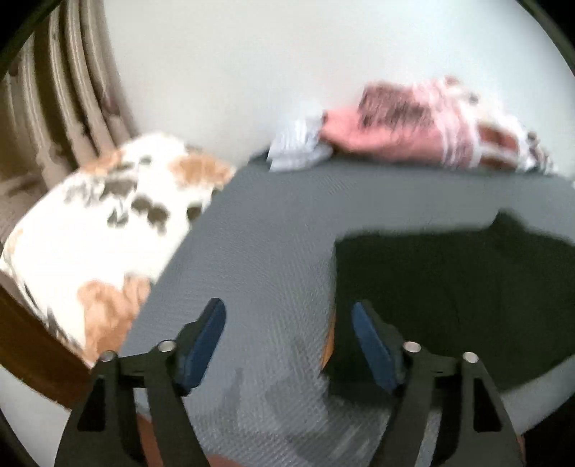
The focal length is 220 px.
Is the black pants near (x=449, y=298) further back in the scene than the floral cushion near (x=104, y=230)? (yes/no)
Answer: no
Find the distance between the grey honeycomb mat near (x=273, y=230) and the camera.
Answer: 33.7 centimetres
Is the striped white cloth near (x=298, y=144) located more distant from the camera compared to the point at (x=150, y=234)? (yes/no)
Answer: yes
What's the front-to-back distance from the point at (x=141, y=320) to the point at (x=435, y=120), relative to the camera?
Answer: 9.2 centimetres
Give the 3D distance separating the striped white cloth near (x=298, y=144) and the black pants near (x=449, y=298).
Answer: 43.0 centimetres
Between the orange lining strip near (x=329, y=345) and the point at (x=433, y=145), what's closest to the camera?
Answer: the orange lining strip near (x=329, y=345)
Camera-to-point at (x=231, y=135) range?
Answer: 60.9 centimetres
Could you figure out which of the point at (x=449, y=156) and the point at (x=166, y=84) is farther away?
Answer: the point at (x=166, y=84)
